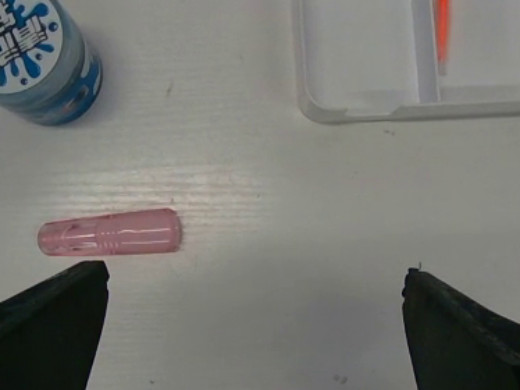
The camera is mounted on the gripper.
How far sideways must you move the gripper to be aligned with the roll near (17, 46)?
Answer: 124 mm to the left
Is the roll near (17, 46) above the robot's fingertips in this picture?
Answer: yes
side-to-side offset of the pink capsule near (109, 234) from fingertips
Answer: 95 mm to the left
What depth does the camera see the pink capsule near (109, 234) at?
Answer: roughly 331 mm
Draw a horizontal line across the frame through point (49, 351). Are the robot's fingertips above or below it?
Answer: above
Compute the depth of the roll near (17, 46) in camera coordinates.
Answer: roughly 271 mm
